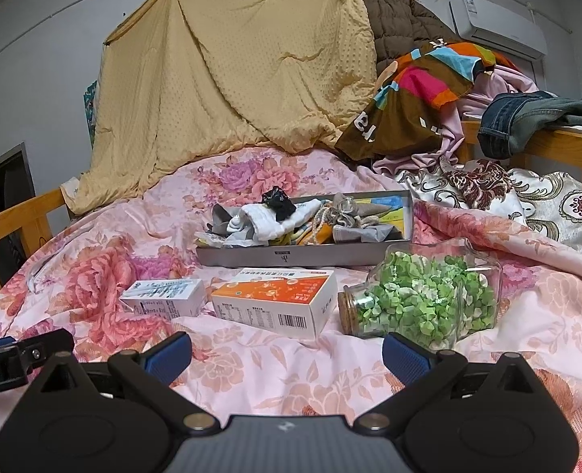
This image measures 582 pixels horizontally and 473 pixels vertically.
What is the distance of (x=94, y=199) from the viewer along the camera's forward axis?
74.6cm

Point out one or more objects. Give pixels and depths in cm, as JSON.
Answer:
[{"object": "white carton", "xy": [164, 297], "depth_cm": 34.1}, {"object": "jar", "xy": [424, 293], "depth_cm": 25.7}, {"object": "shallow grey box", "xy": [283, 254], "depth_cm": 43.5}, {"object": "corded pouch", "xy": [340, 216], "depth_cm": 41.1}, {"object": "orange carton", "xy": [276, 300], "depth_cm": 29.8}, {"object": "white sock", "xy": [271, 220], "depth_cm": 43.2}]

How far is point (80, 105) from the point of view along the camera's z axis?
114.2cm

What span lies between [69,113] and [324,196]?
143.9 centimetres

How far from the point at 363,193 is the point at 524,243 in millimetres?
371

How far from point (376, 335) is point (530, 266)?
0.666ft

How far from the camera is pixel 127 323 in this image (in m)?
0.304

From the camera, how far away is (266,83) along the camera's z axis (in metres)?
1.063

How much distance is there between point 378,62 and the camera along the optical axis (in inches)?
33.43

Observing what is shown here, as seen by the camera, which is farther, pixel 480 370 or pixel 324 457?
pixel 480 370

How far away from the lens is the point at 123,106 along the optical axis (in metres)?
1.069

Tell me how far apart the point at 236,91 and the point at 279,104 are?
0.561 feet

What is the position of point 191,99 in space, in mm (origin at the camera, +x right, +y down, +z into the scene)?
(-370, -523, 1003)

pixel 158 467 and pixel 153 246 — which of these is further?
pixel 153 246

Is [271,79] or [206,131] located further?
[271,79]

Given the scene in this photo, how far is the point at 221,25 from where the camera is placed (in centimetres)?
105.1

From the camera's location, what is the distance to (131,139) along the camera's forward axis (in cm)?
103.1

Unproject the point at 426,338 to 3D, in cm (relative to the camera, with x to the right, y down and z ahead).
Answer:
(11.8, 8.6, 22.8)
